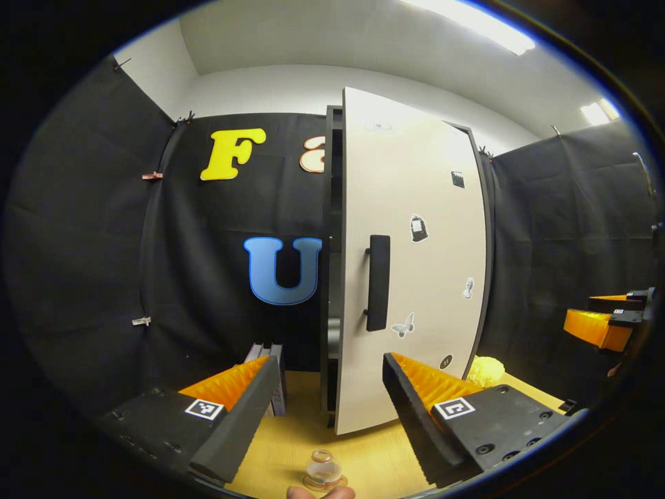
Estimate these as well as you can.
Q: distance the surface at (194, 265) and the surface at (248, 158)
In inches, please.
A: 22.8 in
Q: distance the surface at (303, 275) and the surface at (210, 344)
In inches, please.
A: 22.5 in
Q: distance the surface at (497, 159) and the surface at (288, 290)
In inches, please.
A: 62.4 in
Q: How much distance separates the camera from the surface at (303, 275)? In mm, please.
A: 865 mm
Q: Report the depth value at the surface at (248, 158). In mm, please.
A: 864 mm
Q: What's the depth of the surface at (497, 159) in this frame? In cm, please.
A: 107.8 cm
